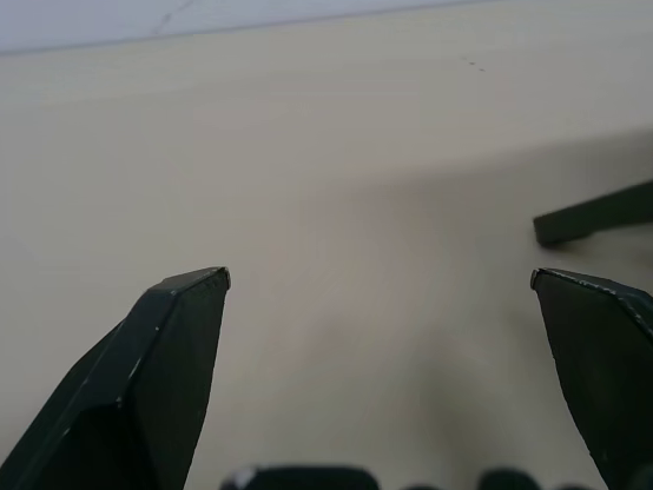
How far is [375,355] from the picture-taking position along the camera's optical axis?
132 millimetres

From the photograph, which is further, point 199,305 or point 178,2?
point 178,2

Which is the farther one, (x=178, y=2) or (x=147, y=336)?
(x=178, y=2)

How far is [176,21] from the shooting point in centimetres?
38.3

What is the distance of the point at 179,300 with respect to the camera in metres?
0.08

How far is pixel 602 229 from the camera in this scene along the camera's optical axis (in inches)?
5.38

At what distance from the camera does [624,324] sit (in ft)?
0.23

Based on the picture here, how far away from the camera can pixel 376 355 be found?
0.435 feet

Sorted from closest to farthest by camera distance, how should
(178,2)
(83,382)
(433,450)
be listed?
(83,382)
(433,450)
(178,2)

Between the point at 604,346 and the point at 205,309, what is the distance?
0.07 meters

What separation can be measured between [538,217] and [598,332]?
9.8 cm

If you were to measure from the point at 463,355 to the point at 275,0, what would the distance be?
0.36 metres

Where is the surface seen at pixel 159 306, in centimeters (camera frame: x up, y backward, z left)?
(-1.0, -7.3, 2.6)

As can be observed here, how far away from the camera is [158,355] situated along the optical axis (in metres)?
0.07

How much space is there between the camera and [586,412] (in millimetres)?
78

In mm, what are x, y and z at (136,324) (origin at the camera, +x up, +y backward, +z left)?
(-12, -70, 29)

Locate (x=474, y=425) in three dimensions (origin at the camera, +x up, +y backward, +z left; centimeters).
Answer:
(-4.5, -11.1, -3.6)

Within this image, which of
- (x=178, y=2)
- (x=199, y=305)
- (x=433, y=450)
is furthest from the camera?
(x=178, y=2)

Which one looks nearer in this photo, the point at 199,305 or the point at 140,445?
the point at 140,445

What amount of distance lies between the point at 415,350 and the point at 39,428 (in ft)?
0.32

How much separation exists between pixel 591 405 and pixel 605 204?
8.2 cm

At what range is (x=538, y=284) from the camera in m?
0.10
